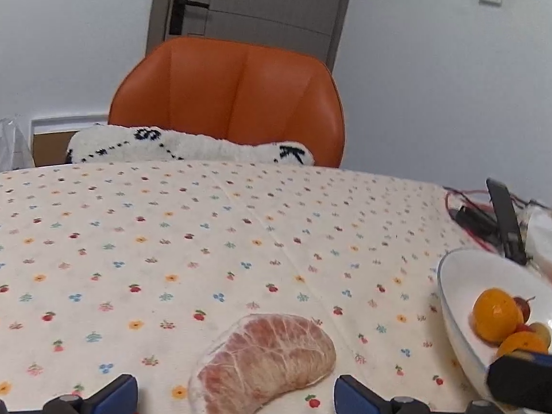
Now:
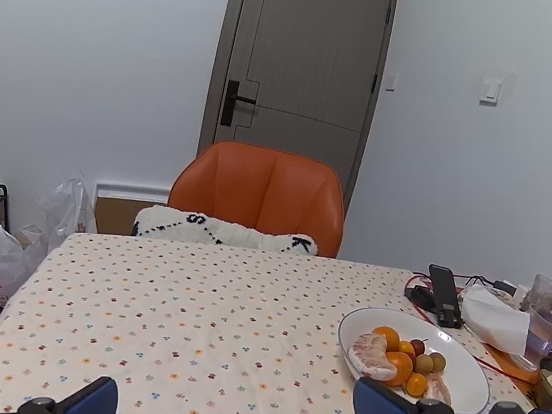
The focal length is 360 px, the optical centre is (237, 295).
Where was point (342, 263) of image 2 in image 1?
[362, 176]
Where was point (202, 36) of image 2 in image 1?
out of view
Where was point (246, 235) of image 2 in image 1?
[217, 148]
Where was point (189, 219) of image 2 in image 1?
[139, 135]
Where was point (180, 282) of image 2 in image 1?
[127, 229]
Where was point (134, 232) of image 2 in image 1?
[66, 162]
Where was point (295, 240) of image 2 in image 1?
[284, 150]
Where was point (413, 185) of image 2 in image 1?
[400, 89]
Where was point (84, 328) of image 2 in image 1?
out of view
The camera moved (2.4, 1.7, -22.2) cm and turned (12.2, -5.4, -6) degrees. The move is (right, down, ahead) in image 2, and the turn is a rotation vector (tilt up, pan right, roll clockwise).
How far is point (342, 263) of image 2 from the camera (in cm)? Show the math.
Same point in image 1: (362, 176)
Lens distortion: too large to triangulate
Depth by eye ~ 69.4 cm
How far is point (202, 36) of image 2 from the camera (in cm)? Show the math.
Same point in image 1: out of view, so can't triangulate
Depth by eye ~ 137.9 cm
